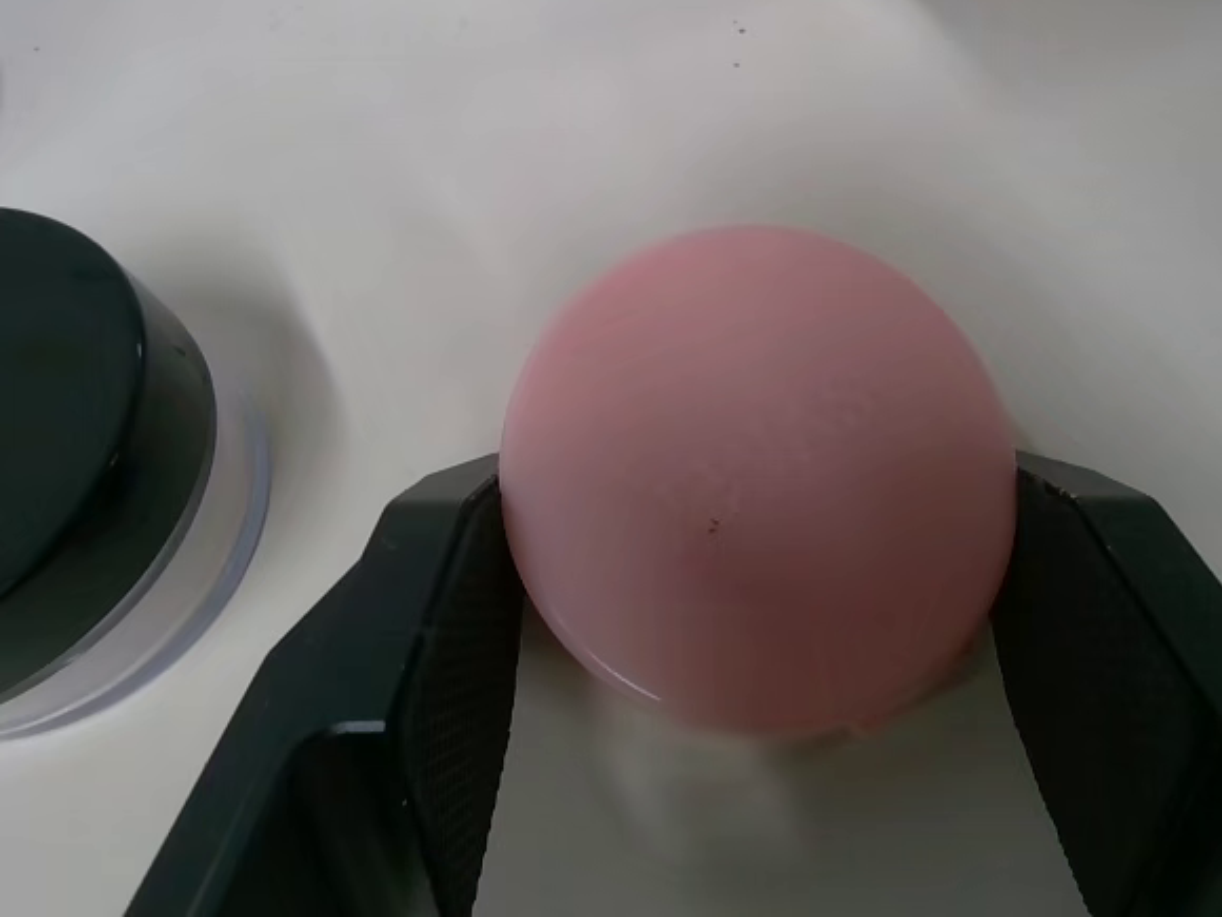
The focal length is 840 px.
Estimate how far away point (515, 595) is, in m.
0.093
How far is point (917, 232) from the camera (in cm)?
12.0
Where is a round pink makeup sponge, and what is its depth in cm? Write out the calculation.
Pixel: (761, 458)
Edges: (502, 481), (1014, 481)
Size in the image = 1014 - 502 = 512 px
Actual size: about 5.4 cm
Distance = focal length * actual size / size in the image = 840 * 5.4 / 512 = 8.9 cm
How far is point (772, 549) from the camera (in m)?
0.082
